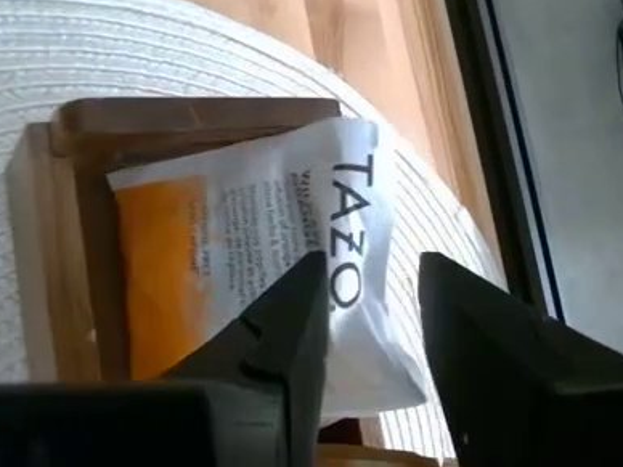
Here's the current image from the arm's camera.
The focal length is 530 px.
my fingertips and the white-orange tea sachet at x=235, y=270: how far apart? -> 31 millimetres
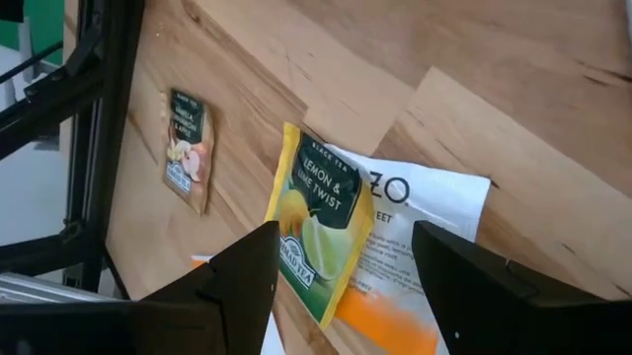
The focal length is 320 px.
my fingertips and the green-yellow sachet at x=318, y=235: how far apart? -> 40 millimetres
